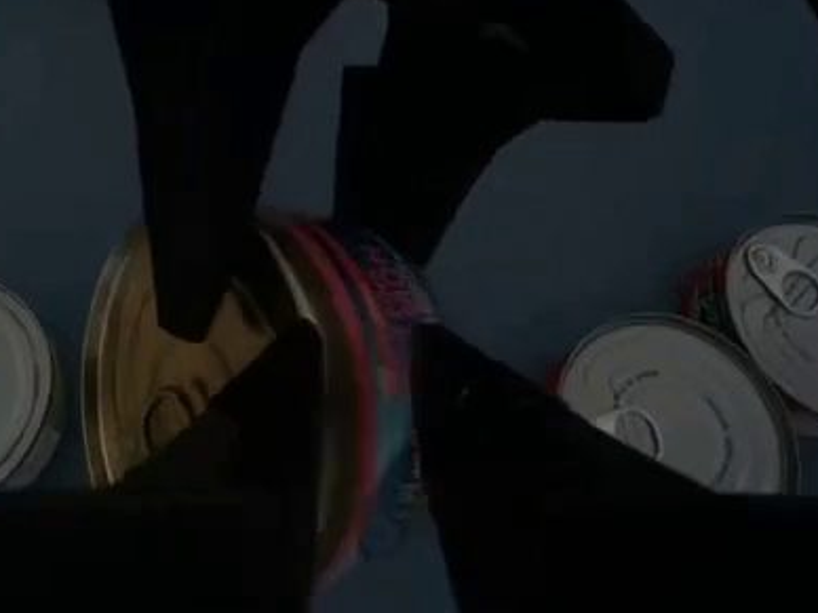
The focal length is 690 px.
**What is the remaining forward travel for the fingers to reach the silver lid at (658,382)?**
The axial distance from the jaws to the silver lid at (658,382) is 11.7 centimeters.

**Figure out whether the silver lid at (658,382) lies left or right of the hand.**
Measured against the claw, the silver lid at (658,382) lies right.

